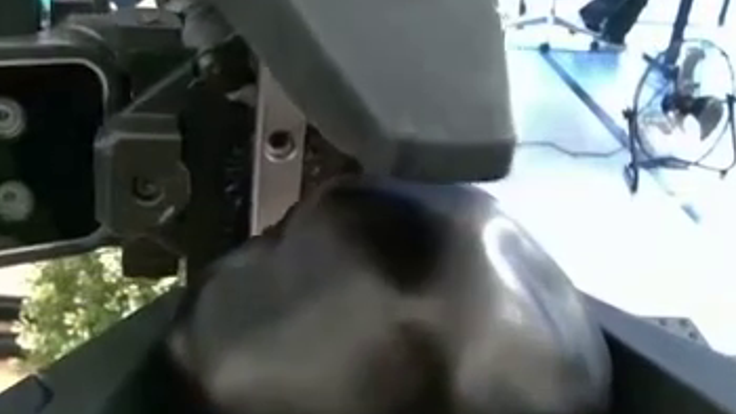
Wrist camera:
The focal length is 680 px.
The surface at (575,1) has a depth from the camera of 165.1 inches.
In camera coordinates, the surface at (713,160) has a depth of 125.2 inches.
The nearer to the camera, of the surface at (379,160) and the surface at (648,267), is the surface at (379,160).
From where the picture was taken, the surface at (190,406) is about 3.1 inches away.
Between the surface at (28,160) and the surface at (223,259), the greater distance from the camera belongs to the surface at (28,160).
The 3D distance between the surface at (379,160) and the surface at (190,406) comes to 1.5 inches.
